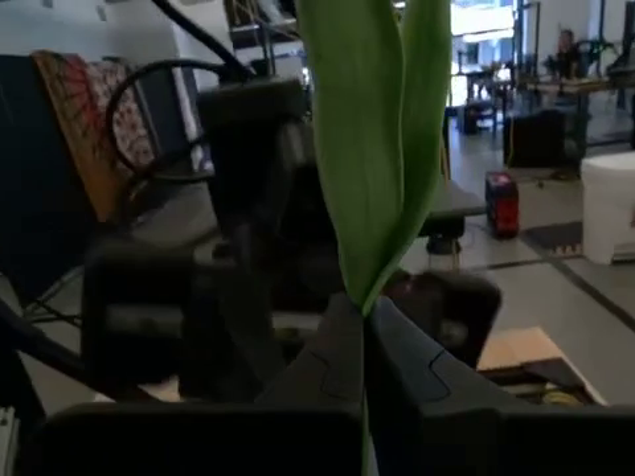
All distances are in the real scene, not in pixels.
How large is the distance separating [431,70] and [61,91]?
13.826 ft

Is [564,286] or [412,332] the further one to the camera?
[564,286]

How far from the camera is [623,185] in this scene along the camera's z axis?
2.28 m

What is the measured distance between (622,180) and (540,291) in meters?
0.73

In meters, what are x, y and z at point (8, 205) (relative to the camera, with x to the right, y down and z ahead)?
(-2.071, -0.217, 2.868)

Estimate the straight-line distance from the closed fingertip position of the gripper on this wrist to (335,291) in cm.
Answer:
8.8

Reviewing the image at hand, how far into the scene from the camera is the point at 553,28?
14.219ft

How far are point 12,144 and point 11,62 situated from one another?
0.60 m

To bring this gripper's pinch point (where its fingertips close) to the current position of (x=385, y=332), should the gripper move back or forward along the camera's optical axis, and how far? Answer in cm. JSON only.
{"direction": "back", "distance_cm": 2.7}

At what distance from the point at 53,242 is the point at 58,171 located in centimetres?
58.8

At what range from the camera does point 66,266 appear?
334.8 cm

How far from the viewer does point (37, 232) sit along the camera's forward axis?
3.10 metres

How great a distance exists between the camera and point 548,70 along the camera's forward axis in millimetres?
4414

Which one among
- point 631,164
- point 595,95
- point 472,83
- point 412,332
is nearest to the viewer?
point 412,332

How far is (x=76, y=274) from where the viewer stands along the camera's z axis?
3.45 m

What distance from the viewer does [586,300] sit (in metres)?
2.20

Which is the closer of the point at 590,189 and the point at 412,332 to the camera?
the point at 412,332

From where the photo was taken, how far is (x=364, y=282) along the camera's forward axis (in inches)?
3.86

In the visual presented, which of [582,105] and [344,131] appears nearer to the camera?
[344,131]

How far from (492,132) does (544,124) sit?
30.13 inches

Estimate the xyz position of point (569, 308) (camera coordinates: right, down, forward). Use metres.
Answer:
(1.283, 0.361, 2.162)

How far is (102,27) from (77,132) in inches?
67.87

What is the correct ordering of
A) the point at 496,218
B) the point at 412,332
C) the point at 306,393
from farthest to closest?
the point at 496,218 → the point at 412,332 → the point at 306,393

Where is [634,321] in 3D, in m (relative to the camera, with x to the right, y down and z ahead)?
(1.493, 0.396, 1.991)

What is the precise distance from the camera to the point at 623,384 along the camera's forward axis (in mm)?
1659

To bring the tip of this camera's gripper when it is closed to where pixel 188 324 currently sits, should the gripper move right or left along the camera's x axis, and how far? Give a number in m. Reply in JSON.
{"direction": "left", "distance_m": 0.061}

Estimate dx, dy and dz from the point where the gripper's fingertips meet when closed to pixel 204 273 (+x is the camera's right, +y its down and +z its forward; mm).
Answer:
(-55, -6, 55)
